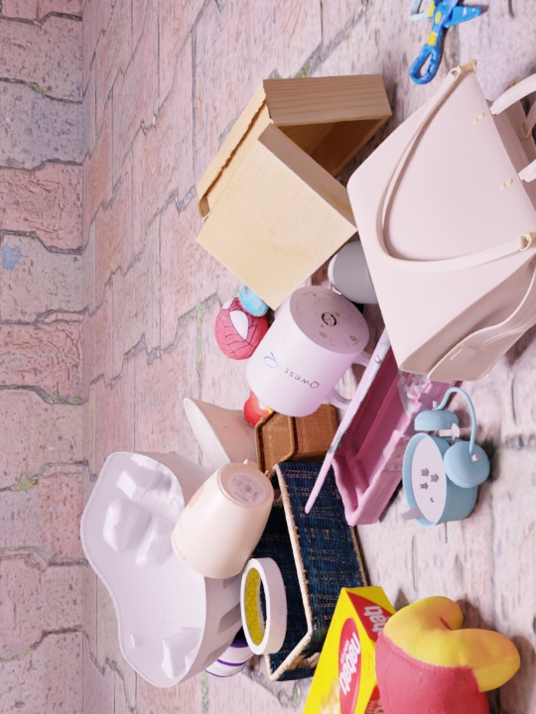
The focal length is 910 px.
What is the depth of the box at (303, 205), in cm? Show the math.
Edge pixels: (379, 74), (246, 286)
Actual size ≈ 25.3 cm
Size in pixels = sqrt((379 - 246)^2 + (286 - 74)^2) = 250 px
Distance from the camera = focal length * actual size / size in pixels = 910 * 25.3 / 250 = 92.1 cm
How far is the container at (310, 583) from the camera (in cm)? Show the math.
Edge pixels: (282, 462), (309, 678)
Actual size ≈ 22.6 cm
Size in pixels = sqrt((309 - 282)^2 + (678 - 462)^2) = 218 px
Distance from the camera = focal length * actual size / size in pixels = 910 * 22.6 / 218 = 94.3 cm
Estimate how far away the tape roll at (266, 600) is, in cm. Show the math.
Edge pixels: (260, 558), (265, 655)
Actual size ≈ 9.8 cm
Size in pixels = sqrt((265 - 260)^2 + (655 - 558)^2) = 97 px
Distance from the camera = focal length * actual size / size in pixels = 910 * 9.8 / 97 = 91.9 cm
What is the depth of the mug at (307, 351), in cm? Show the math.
Edge pixels: (346, 298), (260, 406)
Actual size ≈ 13.1 cm
Size in pixels = sqrt((346 - 260)^2 + (406 - 298)^2) = 138 px
Distance from the camera = focal length * actual size / size in pixels = 910 * 13.1 / 138 = 86.4 cm
